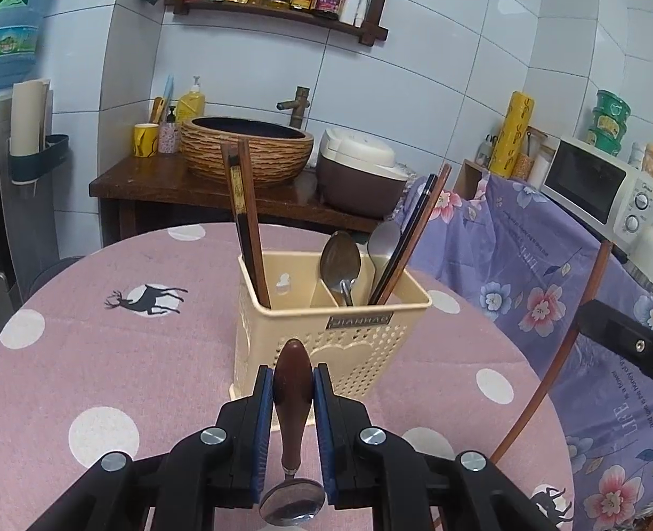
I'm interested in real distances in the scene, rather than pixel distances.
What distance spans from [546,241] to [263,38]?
3.713 ft

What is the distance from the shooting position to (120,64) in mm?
642

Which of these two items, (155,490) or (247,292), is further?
(247,292)

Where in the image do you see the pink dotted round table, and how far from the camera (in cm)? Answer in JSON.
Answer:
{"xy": [79, 360], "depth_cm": 26.3}

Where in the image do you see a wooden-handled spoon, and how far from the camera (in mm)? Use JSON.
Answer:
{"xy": [293, 429], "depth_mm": 122}

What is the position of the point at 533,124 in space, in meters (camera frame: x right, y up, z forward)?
(0.887, 0.606, 1.091)

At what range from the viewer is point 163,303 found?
381 mm

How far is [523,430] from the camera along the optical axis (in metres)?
0.344

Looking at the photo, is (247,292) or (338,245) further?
(338,245)

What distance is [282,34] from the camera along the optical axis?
932 millimetres

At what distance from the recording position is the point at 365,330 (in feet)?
0.762

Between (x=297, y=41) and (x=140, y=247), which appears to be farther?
(x=297, y=41)

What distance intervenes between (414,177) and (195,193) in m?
0.667

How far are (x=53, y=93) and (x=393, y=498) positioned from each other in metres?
1.013

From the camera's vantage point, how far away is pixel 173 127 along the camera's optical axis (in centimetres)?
91.0

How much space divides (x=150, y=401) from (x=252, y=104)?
1.065 metres

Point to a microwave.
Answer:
(602,184)

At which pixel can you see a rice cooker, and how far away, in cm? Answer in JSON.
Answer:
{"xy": [360, 173], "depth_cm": 75.1}

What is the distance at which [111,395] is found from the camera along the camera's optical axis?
247 mm

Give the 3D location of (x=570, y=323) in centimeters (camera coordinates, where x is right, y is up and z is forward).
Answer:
(64.1, -13.2, 66.9)

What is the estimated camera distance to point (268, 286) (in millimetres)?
259

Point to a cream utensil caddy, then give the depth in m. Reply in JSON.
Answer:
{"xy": [336, 355], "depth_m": 0.237}

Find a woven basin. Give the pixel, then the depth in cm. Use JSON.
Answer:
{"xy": [279, 154], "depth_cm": 78.0}
